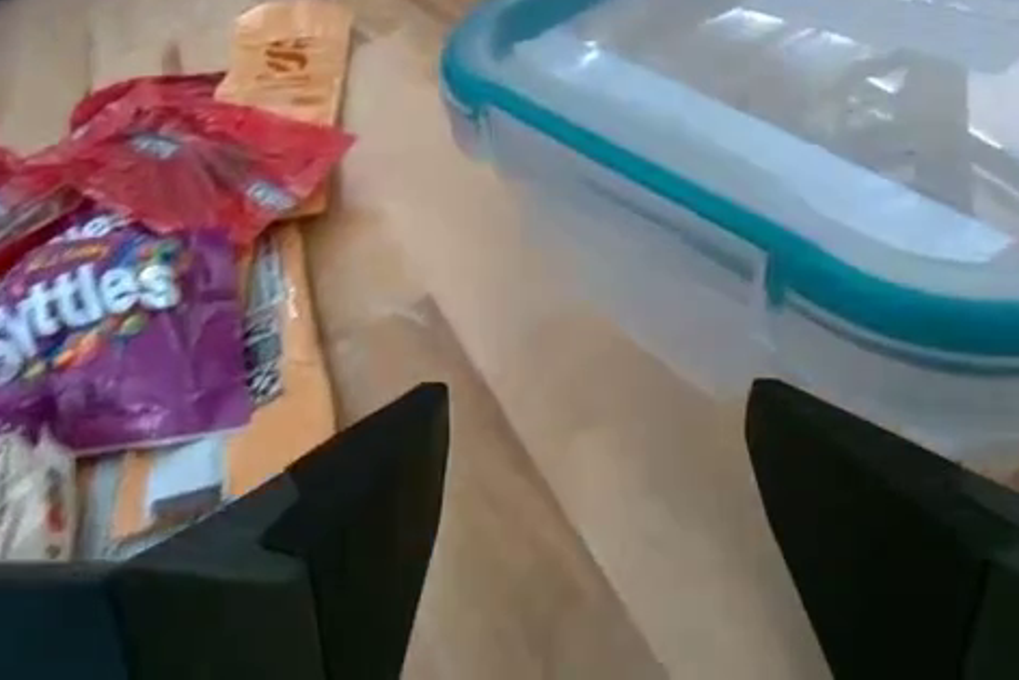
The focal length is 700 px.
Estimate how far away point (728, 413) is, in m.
0.135
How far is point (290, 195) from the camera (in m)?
0.205
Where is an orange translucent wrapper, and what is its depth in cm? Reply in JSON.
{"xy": [290, 50], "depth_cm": 28.7}
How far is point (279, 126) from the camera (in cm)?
22.5
